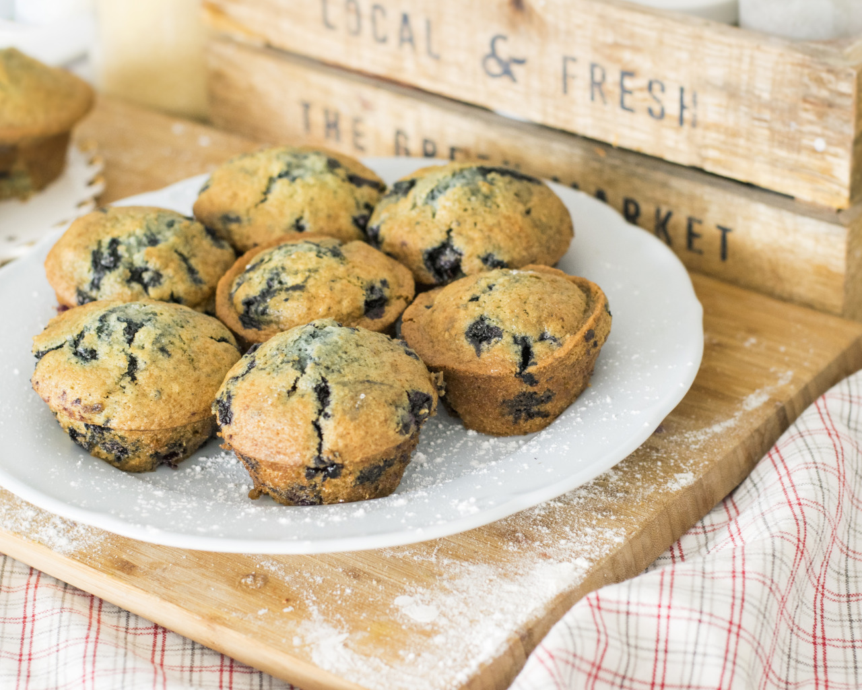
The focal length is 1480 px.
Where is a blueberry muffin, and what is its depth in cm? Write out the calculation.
Pixel: (325, 412)
Edge pixels: (221, 430), (437, 395)
Span in pixels = √((437 - 221)² + (430 - 395)²) = 219 px
Real span ≈ 7.2 cm
Distance = focal length · real span / span in pixels = 1480 · 7.2 / 219 = 48.7 cm
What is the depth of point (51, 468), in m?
0.501
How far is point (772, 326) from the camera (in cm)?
60.3
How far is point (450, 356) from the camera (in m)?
0.519
